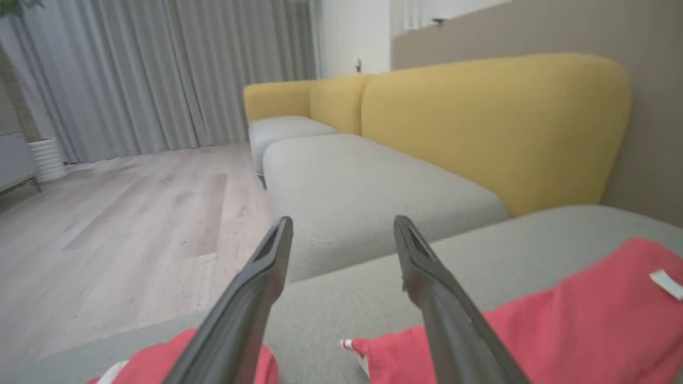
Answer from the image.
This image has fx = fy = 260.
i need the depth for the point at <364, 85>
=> 1497 mm
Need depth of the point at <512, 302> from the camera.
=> 281 mm
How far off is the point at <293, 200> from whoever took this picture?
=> 704 mm
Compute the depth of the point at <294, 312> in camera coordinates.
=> 313 mm
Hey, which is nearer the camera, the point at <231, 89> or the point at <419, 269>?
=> the point at <419, 269>
